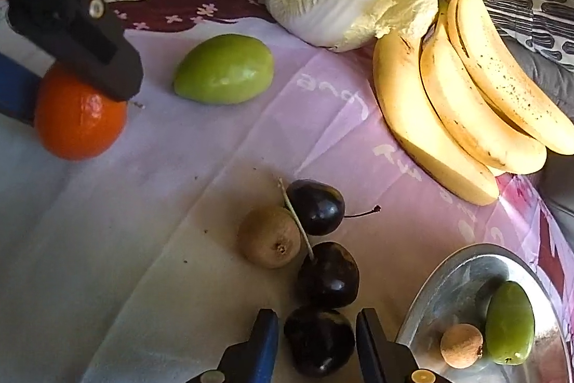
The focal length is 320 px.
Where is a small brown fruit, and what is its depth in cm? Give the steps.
Position in the image: (269, 232)
Edges: (238, 243), (300, 232)
Size in the image = sqrt((300 - 238)**2 + (243 - 232)**2) = 63 px
Physical size ~ 2.5 cm
Depth = focal length * physical size / size in the image = 320 * 2.5 / 63 = 12.7 cm
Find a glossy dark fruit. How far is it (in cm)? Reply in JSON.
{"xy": [321, 335], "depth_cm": 11.5}
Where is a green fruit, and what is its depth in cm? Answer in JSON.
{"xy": [228, 68], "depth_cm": 13.2}
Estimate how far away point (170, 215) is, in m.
0.119
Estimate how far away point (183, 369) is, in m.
0.099
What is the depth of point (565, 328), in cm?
27.8
